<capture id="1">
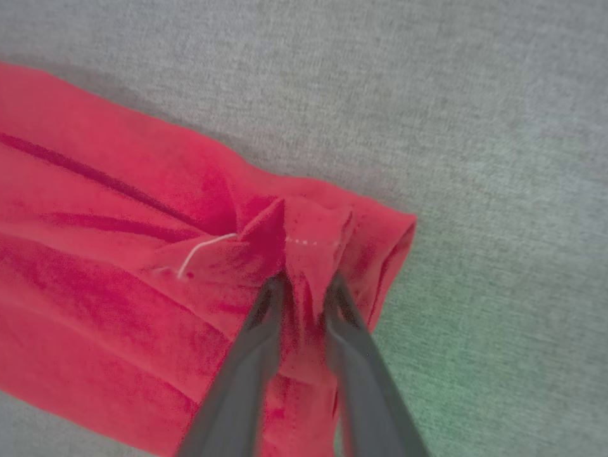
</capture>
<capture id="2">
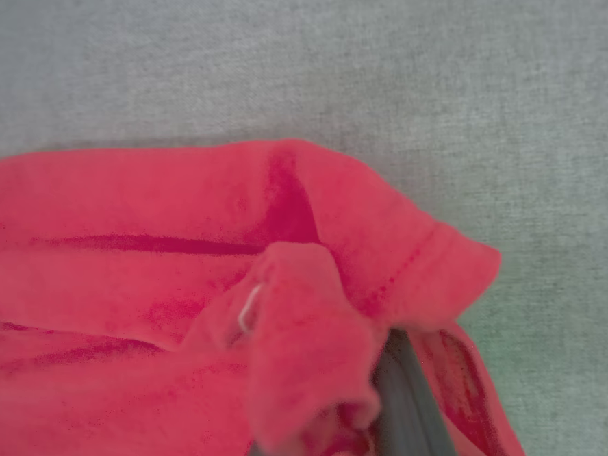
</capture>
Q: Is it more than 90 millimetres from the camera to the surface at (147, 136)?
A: yes
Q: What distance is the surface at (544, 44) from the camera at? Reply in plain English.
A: Roughly 103 millimetres.
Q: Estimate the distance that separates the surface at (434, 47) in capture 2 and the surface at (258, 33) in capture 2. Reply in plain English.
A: It's about 67 millimetres.
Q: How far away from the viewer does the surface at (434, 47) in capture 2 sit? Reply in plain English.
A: 113 millimetres.
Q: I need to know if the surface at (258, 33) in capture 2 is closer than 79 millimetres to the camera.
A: no
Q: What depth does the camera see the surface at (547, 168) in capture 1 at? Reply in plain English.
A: I'd estimate 103 millimetres.
